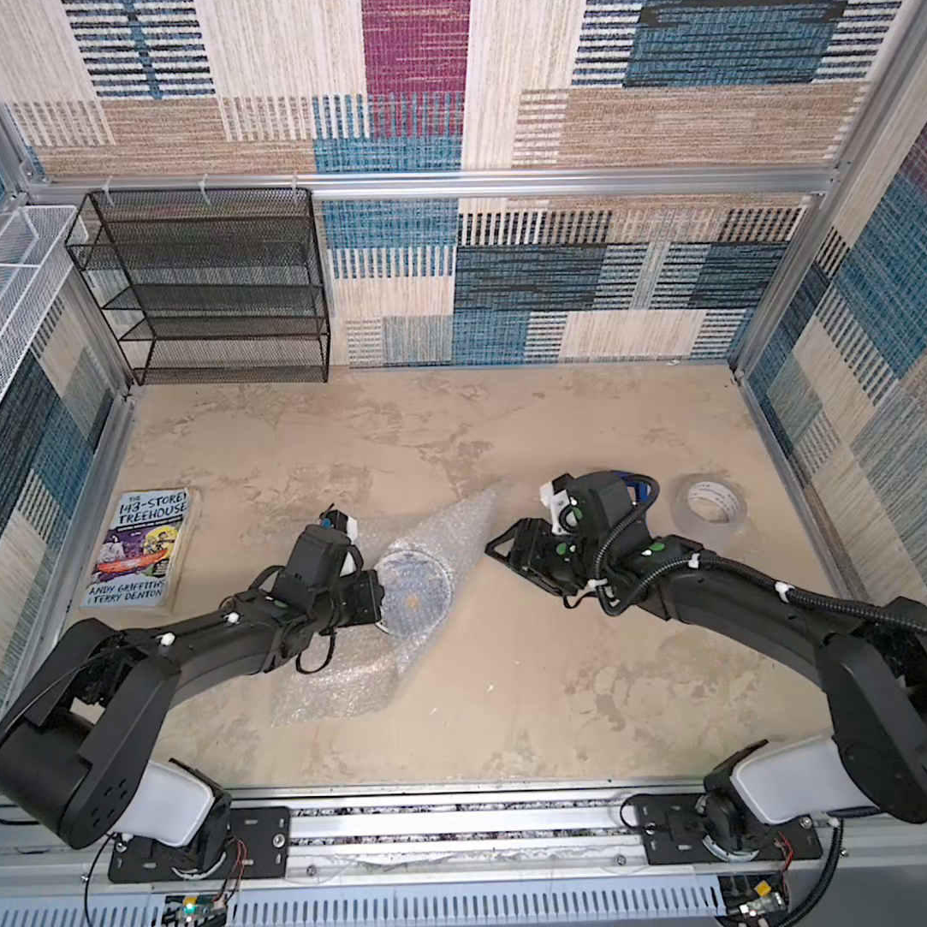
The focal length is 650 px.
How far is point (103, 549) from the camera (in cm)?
98.0
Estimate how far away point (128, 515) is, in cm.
101.2
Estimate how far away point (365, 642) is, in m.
0.900
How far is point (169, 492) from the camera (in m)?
1.029
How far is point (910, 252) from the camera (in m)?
0.850
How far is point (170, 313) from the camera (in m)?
1.161
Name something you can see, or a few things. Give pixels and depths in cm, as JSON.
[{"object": "colourful treehouse book", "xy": [144, 532], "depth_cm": 99.2}, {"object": "black wire shelf rack", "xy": [194, 285], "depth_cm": 112.1}, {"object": "aluminium front rail frame", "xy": [457, 858], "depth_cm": 74.5}]
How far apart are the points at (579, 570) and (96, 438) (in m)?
0.896
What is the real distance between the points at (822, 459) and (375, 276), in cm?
79.3
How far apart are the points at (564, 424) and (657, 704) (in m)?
0.476
